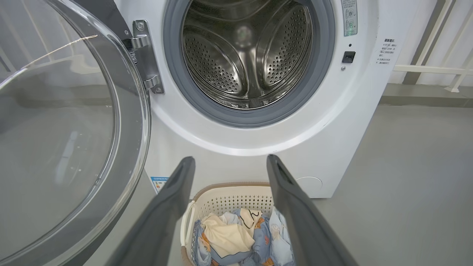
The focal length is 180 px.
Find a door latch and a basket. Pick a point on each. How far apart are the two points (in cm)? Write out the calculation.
Door latch: pixel (138, 44), depth ~ 30.0 cm
Basket: pixel (222, 198), depth ~ 49.8 cm
Gap across the image ~ 35.5 cm
Depth gap = 49.8 - 30.0 = 19.8 cm
Straight-line distance = sqrt(gap across the image**2 + depth gap**2) = sqrt(35.5**2 + 19.8**2) = 40.6 cm
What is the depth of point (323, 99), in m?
0.391
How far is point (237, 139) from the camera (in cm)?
45.6
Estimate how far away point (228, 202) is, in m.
0.507
